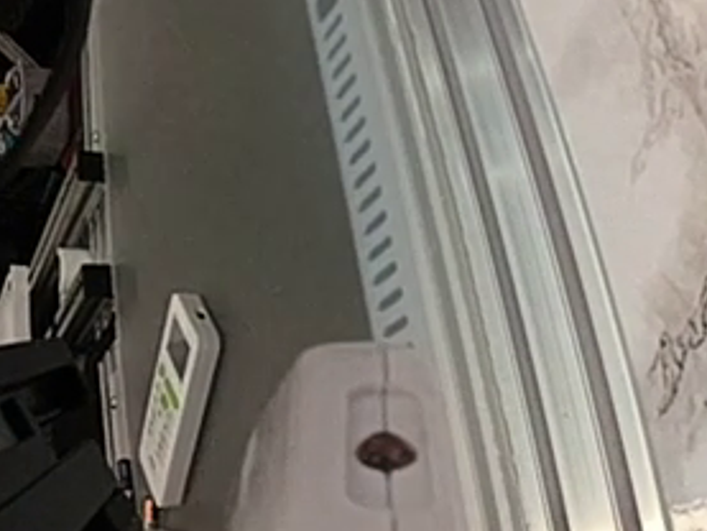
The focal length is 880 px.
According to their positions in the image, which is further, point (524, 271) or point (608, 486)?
point (524, 271)

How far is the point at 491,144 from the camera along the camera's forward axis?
29.4 centimetres

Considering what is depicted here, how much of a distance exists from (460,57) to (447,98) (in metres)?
0.016

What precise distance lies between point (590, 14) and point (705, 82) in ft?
0.168

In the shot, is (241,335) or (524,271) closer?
(524,271)

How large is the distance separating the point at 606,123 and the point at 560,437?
3.75 inches

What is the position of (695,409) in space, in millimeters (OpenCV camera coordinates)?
(90, 39, 218)

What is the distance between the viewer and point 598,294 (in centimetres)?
25.1

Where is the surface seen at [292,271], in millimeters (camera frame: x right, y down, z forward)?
(-29, 3, 421)

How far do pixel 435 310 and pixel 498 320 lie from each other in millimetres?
35

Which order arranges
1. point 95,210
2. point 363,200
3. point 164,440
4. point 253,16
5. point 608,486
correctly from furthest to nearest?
point 95,210 → point 164,440 → point 253,16 → point 363,200 → point 608,486

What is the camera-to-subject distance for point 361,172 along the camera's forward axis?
1.204 feet

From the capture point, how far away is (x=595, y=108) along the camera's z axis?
0.827 ft

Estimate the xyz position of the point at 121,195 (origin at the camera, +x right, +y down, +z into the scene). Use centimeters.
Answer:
(-19.0, -5.6, 70.1)

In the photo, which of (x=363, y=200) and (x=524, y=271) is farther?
(x=363, y=200)

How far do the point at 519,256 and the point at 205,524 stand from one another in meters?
0.314

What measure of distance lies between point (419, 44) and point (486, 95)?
49mm

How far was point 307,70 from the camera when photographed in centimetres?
41.2

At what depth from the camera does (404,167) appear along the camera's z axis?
0.337m

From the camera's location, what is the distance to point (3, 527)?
0.080 m

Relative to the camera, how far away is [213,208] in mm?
518

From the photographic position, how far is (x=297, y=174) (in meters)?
0.420

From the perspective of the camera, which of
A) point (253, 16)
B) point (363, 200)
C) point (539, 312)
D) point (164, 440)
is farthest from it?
point (164, 440)
